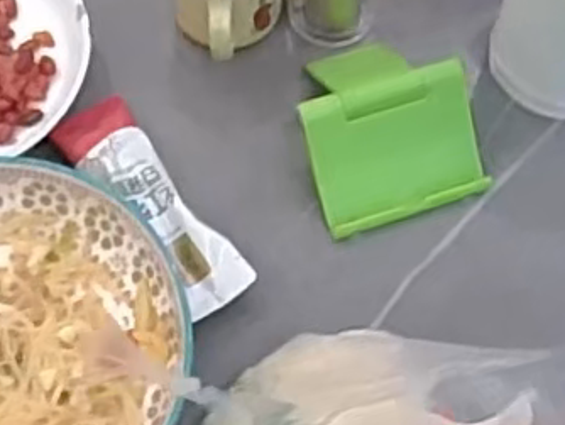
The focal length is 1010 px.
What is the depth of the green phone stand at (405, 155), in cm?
59.4
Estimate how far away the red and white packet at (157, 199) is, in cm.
57.6
